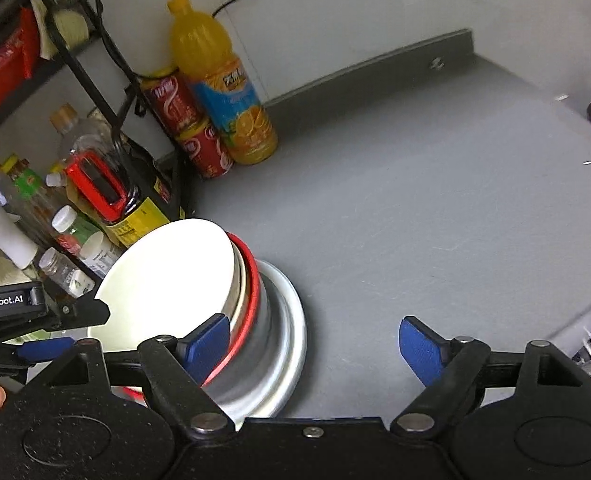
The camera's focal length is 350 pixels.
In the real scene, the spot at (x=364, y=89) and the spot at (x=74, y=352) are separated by 58.8 cm, point to point.
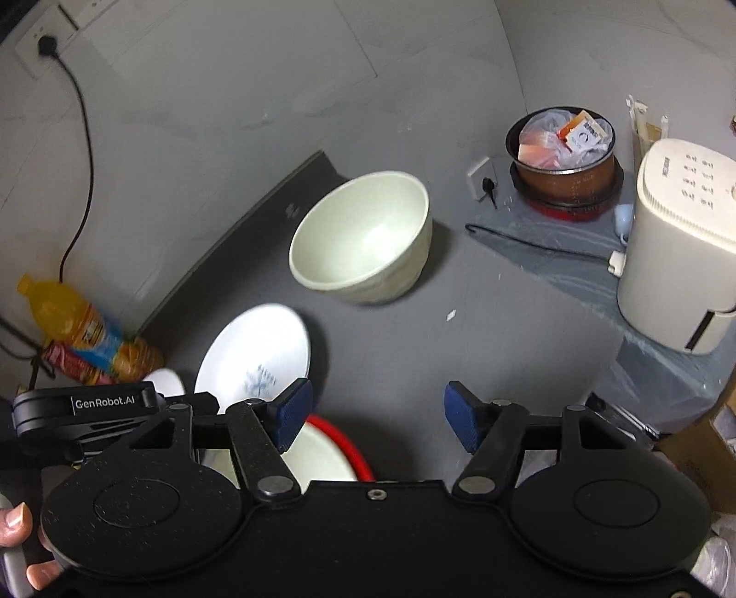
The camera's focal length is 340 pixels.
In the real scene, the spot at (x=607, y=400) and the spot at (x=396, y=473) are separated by 44.1 cm, point to point.
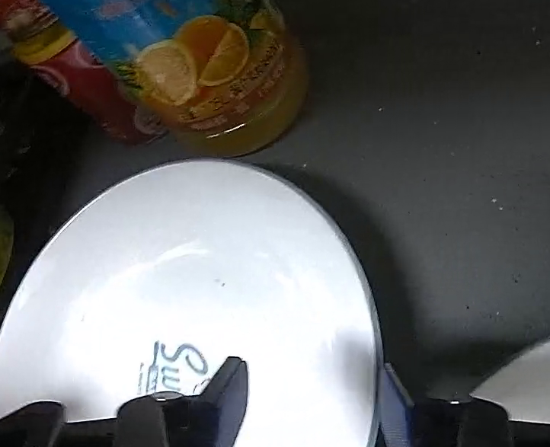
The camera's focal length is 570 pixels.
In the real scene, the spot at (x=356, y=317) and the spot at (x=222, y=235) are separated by 8.1 cm, point to point.
